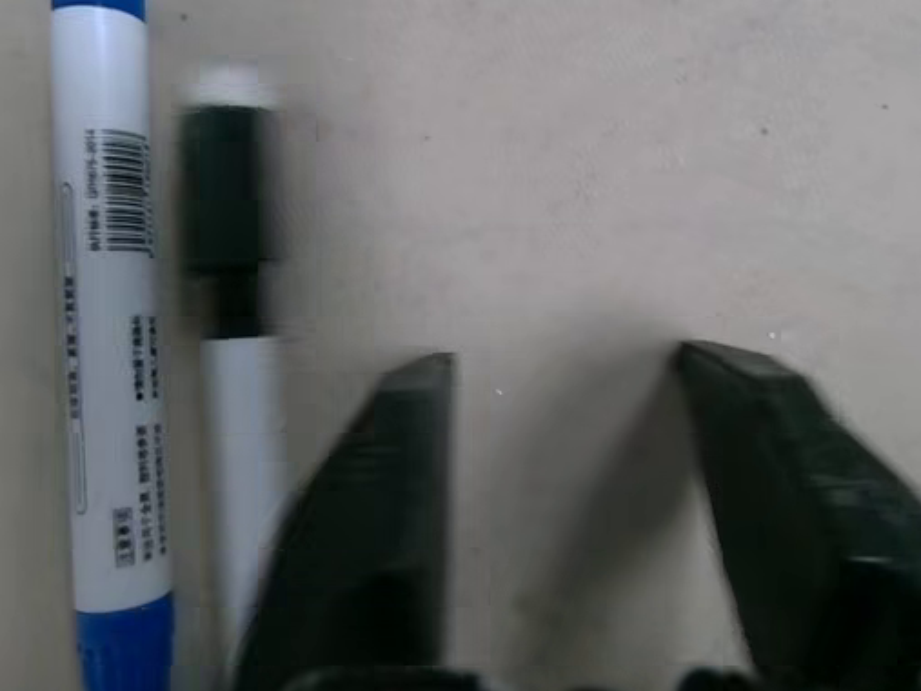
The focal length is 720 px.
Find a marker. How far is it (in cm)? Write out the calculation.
Pixel: (109, 322)
Edges: (62, 345), (158, 340)
Apparent size = √((158 - 62)² + (345 - 340)²) = 96 px
True size ≈ 1.3 cm
Distance = focal length × true size / apparent size = 720 × 1.3 / 96 = 9.8 cm
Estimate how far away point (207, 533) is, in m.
0.105
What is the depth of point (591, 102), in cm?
11.2
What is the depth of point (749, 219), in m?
0.111
